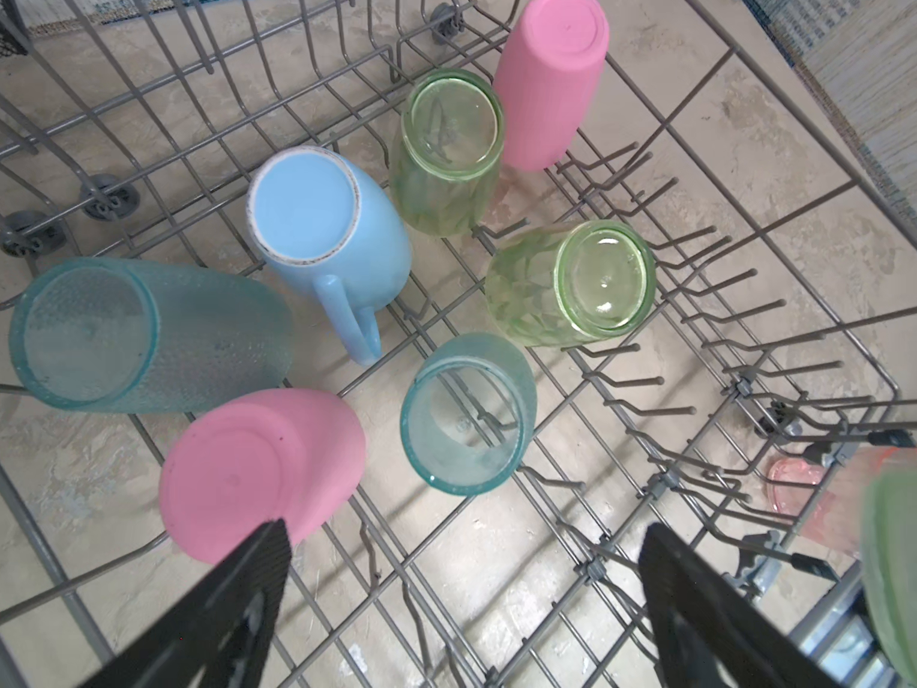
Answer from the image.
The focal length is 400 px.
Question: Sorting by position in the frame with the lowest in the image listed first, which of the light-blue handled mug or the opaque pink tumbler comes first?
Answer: the opaque pink tumbler

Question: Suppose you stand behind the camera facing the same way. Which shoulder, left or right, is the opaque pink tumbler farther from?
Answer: right

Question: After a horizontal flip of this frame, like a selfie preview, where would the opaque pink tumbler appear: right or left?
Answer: right

